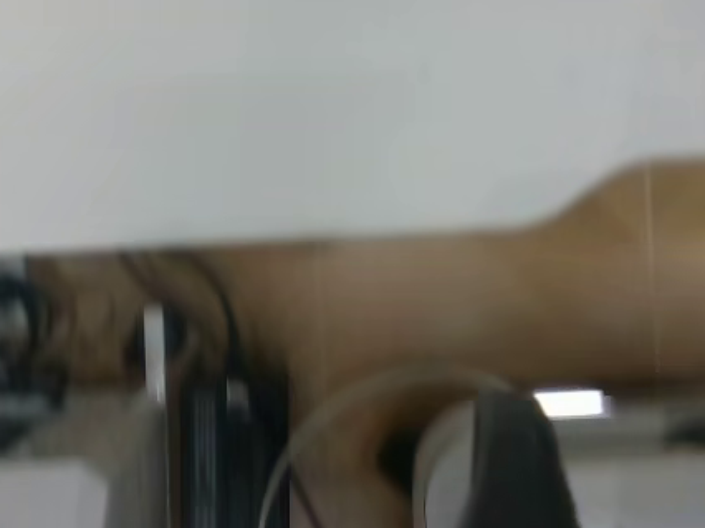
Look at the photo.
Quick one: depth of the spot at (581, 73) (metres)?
approximately 0.417 m
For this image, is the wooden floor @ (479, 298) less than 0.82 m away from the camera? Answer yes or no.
no
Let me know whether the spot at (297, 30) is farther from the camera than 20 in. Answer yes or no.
no
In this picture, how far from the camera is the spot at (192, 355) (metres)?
approximately 1.216 m
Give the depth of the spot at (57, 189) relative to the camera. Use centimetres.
approximately 40.8 cm
